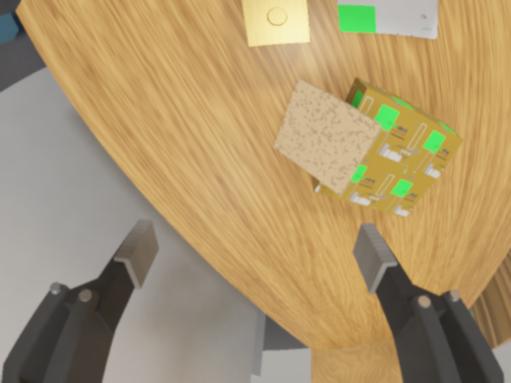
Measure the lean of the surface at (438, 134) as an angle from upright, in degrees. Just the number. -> 90
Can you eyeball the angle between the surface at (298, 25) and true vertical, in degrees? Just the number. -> 90
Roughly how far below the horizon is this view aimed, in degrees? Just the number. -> 48
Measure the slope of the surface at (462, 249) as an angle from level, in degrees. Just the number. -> 0
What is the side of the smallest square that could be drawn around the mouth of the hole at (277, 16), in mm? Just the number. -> 12
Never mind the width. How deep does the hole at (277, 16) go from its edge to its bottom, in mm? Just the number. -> 19
